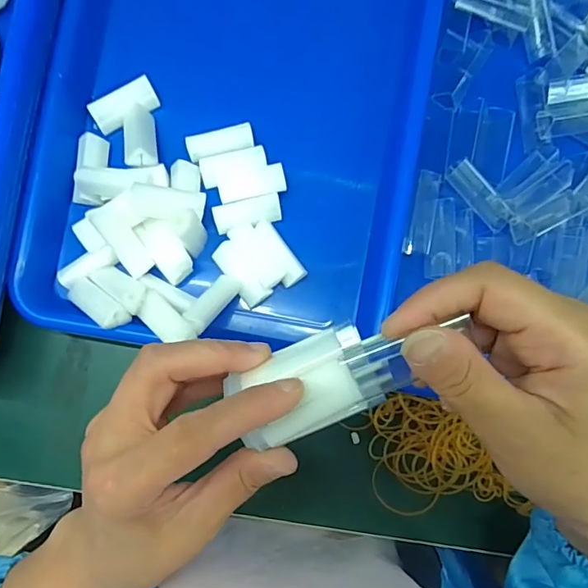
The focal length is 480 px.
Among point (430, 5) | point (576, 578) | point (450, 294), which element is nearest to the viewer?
point (450, 294)

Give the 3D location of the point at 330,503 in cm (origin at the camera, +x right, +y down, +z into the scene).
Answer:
(2.6, 15.6, 33.5)

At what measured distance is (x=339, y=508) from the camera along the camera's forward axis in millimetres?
333

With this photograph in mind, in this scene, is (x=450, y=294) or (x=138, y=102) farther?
(x=138, y=102)

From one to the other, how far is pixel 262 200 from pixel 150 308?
10.4 centimetres

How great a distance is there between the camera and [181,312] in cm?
30.0

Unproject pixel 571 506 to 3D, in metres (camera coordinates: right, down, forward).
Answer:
(0.105, 0.081, 0.172)

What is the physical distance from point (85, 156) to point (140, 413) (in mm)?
223

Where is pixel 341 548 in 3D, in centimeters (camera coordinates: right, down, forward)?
(3.1, 16.9, 29.5)

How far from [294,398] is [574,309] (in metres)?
0.105

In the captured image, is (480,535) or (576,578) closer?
(576,578)

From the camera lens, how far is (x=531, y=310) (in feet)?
0.554

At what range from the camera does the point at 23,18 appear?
32.1cm

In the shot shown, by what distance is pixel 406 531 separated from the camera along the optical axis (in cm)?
32.5

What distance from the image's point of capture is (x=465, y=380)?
0.553 ft

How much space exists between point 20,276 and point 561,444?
1.043 feet

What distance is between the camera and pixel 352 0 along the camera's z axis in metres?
0.393

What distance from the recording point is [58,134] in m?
0.337

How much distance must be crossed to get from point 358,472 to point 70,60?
347 millimetres

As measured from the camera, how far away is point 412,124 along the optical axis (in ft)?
1.096

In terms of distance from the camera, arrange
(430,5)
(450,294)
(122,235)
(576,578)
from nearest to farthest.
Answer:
(450,294)
(576,578)
(122,235)
(430,5)

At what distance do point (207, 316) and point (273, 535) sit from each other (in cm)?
15.1
